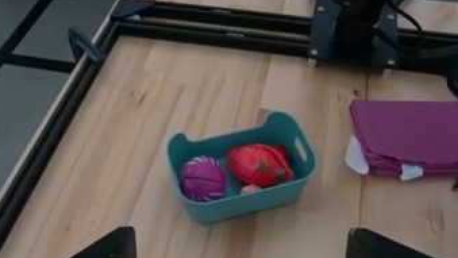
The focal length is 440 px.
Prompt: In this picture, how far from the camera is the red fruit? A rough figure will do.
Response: 49 cm.

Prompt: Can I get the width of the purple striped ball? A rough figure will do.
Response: 5 cm.

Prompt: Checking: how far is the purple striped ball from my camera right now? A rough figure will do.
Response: 48 cm.

